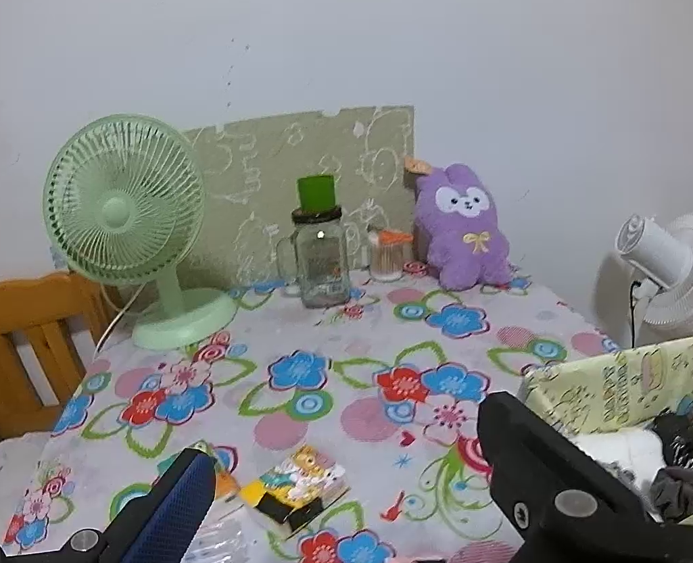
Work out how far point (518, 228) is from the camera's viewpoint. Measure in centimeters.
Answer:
Roughly 75.9 centimeters from the viewpoint.
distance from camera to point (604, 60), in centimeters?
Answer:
64.5 centimeters from the camera.
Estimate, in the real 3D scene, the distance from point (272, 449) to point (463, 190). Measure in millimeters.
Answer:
About 490 millimeters apart.
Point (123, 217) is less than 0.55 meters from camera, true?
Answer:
Yes
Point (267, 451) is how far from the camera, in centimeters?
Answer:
About 34.8 centimeters from the camera.
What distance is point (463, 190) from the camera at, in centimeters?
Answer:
It's about 64.4 centimeters away.
